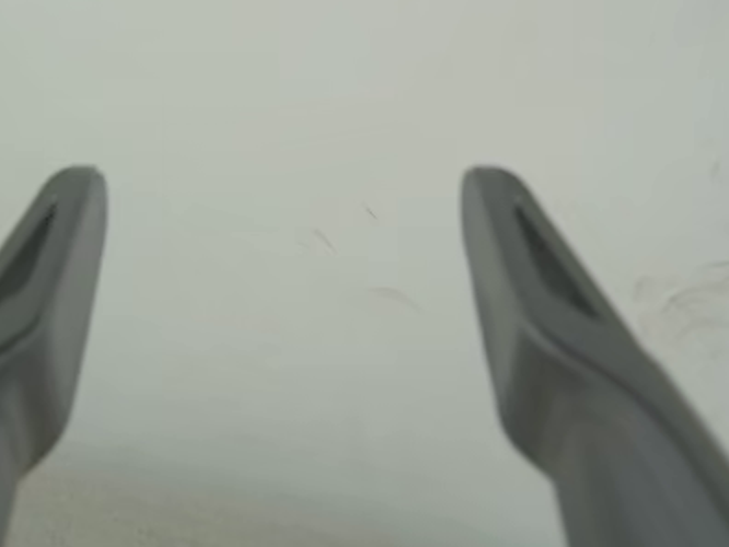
The camera depth at the point at (256, 34) is 20.0 inches.
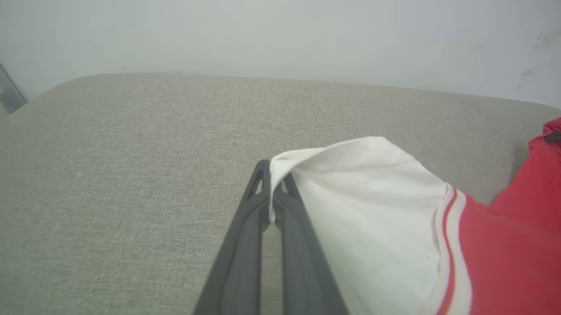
The camera depth at the point at (187, 131) is 9.9 inches.
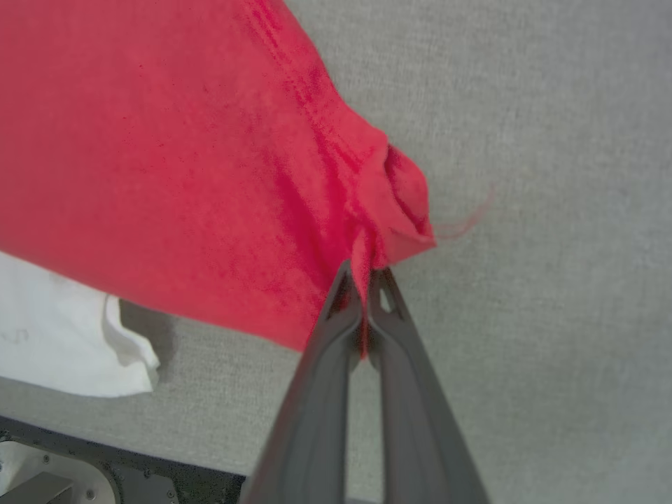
The camera depth at the point at (255, 337) is 6.1 inches.
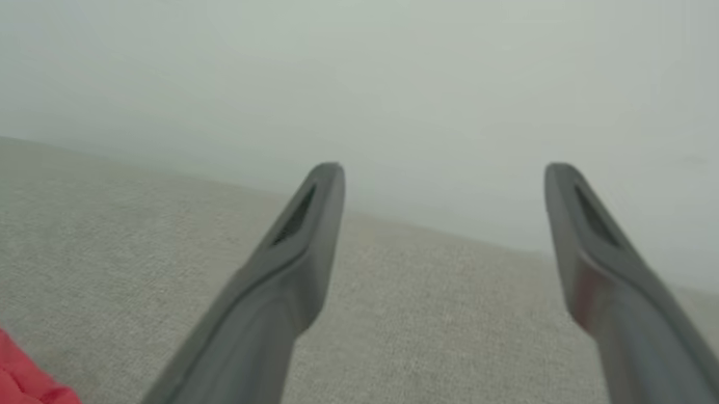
The camera depth at the point at (244, 292) is 3.1 inches.
